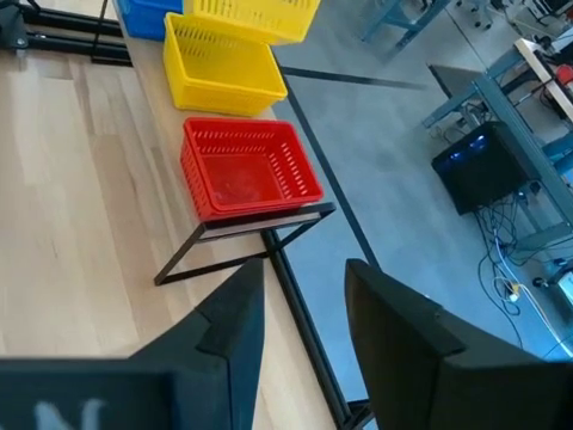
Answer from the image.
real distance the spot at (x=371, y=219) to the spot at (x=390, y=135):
3 feet
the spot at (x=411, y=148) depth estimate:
9 feet
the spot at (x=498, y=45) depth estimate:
17 feet
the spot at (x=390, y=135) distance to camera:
9 feet
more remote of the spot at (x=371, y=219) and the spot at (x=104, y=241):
The spot at (x=371, y=219)
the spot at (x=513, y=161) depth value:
8 feet
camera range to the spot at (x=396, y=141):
9 feet
